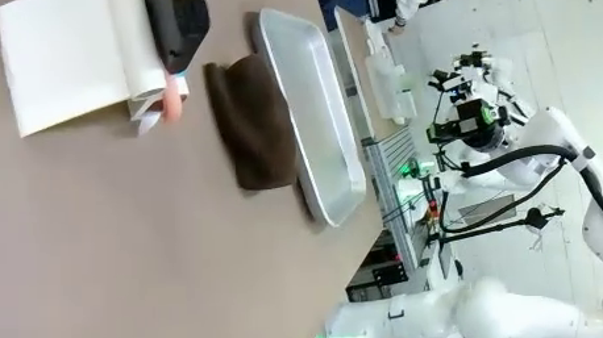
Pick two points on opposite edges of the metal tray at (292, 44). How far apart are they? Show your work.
Actual size ≈ 36.3 cm
Opposite edges: (281, 11), (347, 216)
Size in the image = √((347 - 281)² + (216 - 11)²) = 215 px
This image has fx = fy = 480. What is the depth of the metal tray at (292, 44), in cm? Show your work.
Distance from the camera = focal length × actual size / size in the image = 480 × 36.3 / 215 = 81.0 cm
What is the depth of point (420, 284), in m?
2.202
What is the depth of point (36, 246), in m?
0.268
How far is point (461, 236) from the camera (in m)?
2.539
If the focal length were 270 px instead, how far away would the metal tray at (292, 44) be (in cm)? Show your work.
Distance from the camera = focal length × actual size / size in the image = 270 × 36.3 / 215 = 45.6 cm
